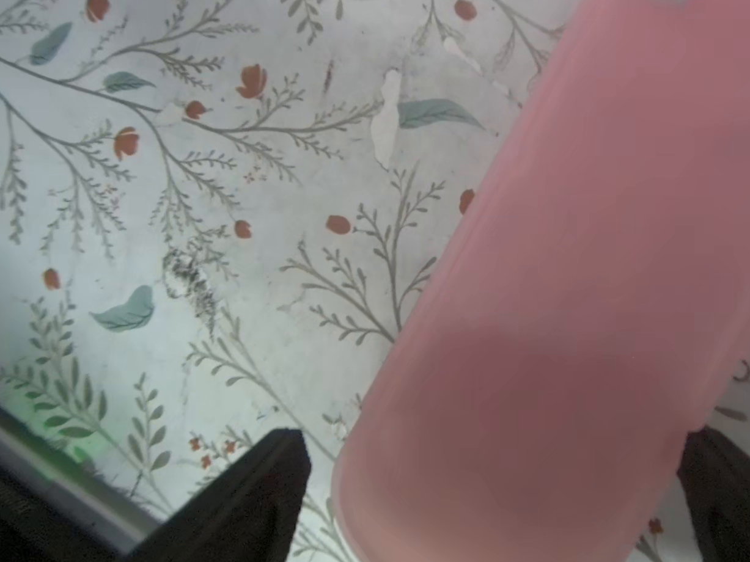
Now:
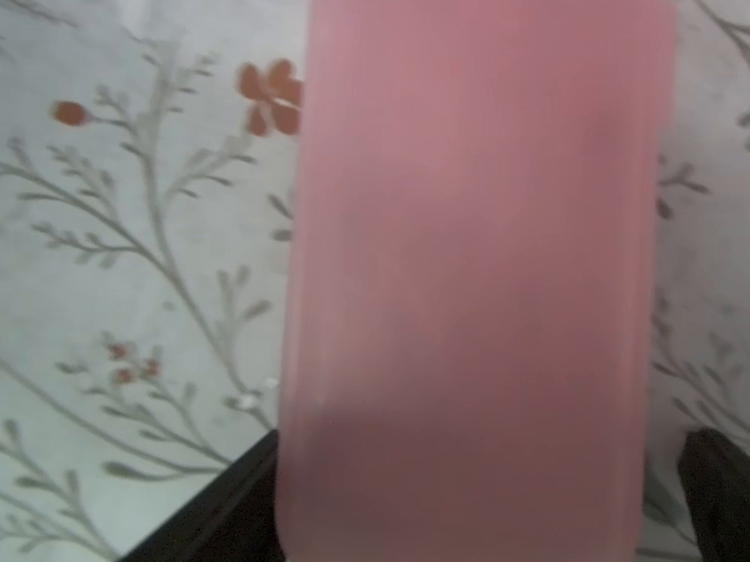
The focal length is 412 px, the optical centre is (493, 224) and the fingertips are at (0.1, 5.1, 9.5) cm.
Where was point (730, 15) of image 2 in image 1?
out of view
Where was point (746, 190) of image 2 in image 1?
out of view
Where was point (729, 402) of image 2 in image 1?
out of view
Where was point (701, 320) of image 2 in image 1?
out of view
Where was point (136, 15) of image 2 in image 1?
[386, 151]
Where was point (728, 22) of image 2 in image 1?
out of view
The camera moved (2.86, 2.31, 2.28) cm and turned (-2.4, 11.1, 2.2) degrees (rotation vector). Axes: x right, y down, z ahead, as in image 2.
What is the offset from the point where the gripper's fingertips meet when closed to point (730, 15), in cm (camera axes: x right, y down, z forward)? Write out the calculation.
Match in image 1: out of view, so can't triangulate
Depth ≈ 10.5 cm
Right of the camera ≈ 6.1 cm
Down from the camera ≈ -5.0 cm
Offset = (right, down, depth) − fingertips = (6.1, -5.0, 10.5) − (0.1, 5.1, 9.5) = (6.0, -10.1, 1.0) cm
Would the fingertips close on that exact spot? no
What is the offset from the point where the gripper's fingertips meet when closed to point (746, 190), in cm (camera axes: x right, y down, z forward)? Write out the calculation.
Match in image 1: out of view, so can't triangulate
Depth ≈ 10.3 cm
Right of the camera = (x − centre x) × depth ÷ focal length = (746 − 493) × 10.3 ÷ 412 = 6.3 cm
Down from the camera = (y − centre y) × depth ÷ focal length = (190 − 224) × 10.3 ÷ 412 = -0.9 cm
Offset = (right, down, depth) − fingertips = (6.3, -0.9, 10.3) − (0.1, 5.1, 9.5) = (6.2, -6.0, 0.8) cm
Would the fingertips close on that exact spot? no
